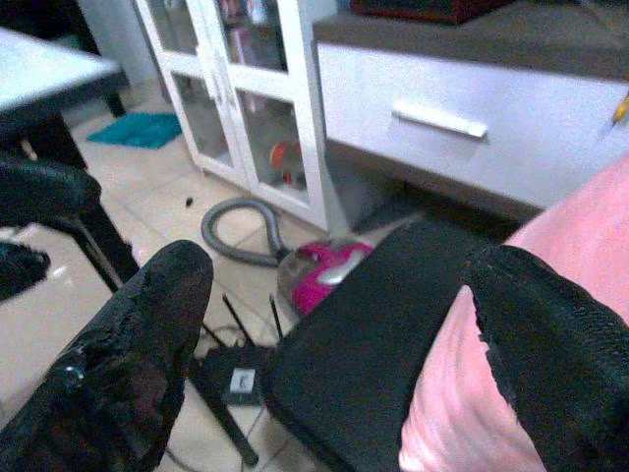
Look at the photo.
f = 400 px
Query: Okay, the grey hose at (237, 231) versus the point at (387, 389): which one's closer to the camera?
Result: the point at (387, 389)
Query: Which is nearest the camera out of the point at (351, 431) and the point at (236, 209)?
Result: the point at (351, 431)
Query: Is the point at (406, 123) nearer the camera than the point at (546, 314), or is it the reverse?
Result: the point at (546, 314)
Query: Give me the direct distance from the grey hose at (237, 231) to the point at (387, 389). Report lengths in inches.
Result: about 34.0 in
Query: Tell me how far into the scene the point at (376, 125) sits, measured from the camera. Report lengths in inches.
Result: about 30.1 in
